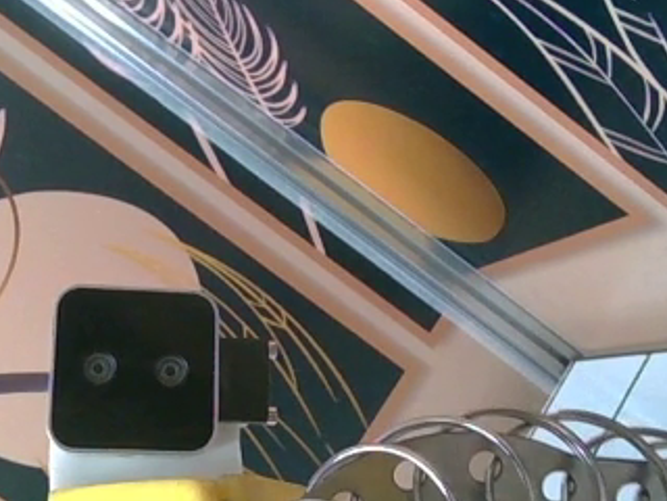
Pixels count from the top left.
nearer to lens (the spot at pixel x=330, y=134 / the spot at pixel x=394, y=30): the spot at pixel x=394, y=30
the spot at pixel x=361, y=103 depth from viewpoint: 668mm
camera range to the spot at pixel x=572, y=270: 705mm
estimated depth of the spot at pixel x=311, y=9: 600mm
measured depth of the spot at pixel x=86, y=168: 740mm
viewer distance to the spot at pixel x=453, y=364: 813mm
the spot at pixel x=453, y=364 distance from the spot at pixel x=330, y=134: 253mm
